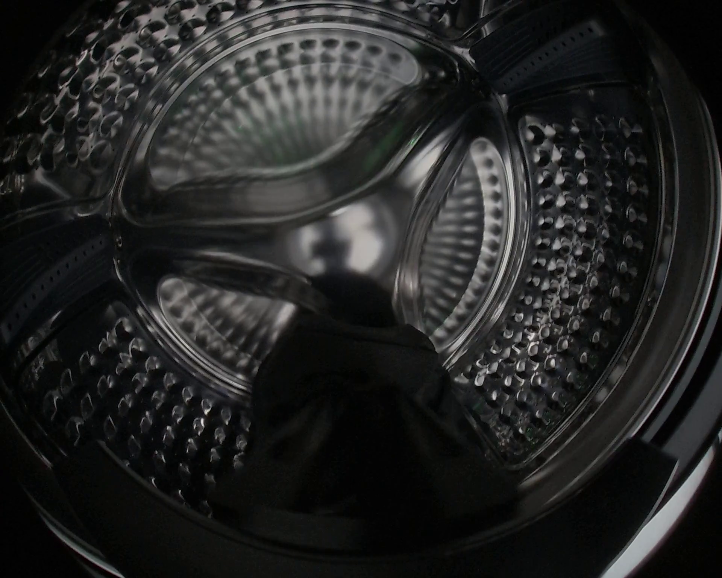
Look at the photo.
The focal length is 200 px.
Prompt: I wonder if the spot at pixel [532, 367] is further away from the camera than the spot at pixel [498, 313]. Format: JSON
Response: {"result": false}

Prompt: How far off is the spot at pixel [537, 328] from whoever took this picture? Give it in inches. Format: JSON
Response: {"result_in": 7.7}

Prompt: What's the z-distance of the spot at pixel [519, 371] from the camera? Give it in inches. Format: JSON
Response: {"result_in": 7.7}

